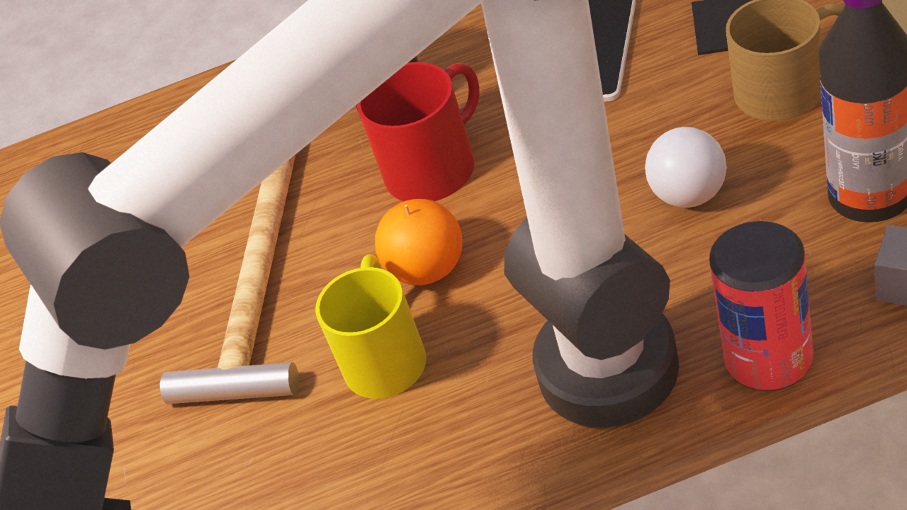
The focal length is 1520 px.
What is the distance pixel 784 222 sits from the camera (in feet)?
4.086

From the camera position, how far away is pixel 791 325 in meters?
1.084

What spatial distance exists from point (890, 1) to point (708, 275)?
2.119 ft

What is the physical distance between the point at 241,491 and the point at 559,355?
0.269m

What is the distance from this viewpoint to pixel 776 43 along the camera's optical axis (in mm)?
1359

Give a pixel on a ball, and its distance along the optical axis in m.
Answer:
(685, 167), 1.233 m

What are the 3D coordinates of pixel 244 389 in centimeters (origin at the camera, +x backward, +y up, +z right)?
(-122.8, -10.9, -16.9)

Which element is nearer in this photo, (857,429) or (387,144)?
(387,144)

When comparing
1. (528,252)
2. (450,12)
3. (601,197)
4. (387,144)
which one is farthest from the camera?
(387,144)

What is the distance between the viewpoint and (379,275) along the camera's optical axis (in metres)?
1.202

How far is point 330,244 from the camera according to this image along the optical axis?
1.347 metres

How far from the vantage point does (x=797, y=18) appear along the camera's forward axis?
1.327 metres

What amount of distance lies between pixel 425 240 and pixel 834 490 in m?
0.778

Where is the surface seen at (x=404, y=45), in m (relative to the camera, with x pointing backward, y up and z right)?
(-0.870, 0.120, -0.028)

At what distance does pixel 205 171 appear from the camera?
34.35 inches

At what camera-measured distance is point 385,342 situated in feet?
3.841

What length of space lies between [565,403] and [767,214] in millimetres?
256

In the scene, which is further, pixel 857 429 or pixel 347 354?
pixel 857 429
